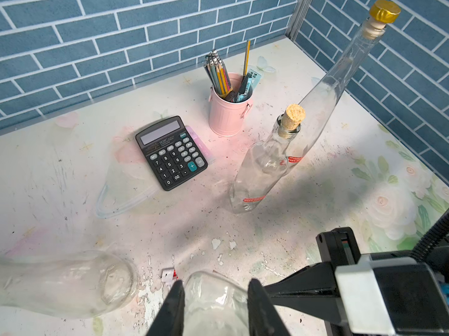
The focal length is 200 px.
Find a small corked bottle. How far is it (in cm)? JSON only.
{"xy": [264, 166], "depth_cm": 29.9}
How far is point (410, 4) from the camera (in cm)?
51.2
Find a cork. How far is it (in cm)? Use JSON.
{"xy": [295, 114], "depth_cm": 23.2}
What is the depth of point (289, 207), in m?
0.481
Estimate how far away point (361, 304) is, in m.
0.121
